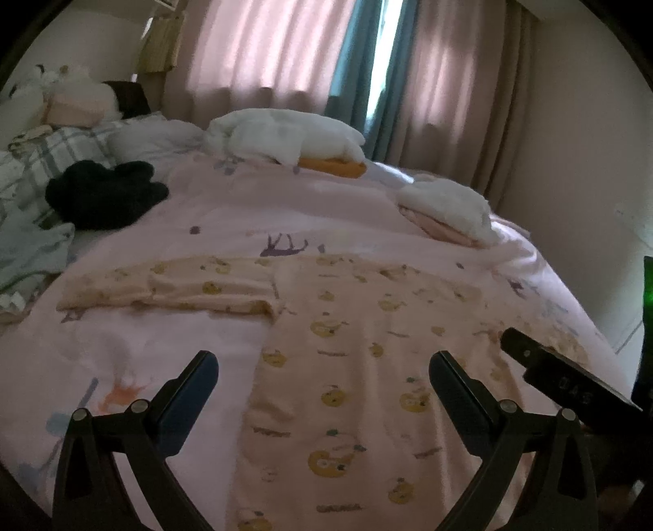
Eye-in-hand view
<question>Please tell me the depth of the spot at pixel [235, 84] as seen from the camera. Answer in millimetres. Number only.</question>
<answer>988</answer>
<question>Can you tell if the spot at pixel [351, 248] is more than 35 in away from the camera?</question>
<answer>No</answer>
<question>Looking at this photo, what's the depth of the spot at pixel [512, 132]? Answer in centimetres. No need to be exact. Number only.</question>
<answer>103</answer>
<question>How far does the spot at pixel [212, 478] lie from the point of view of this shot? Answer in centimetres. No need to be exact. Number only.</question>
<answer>13</answer>
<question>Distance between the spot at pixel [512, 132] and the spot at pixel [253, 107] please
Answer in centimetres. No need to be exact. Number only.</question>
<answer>154</answer>
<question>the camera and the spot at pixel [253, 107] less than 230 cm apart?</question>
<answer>Yes</answer>
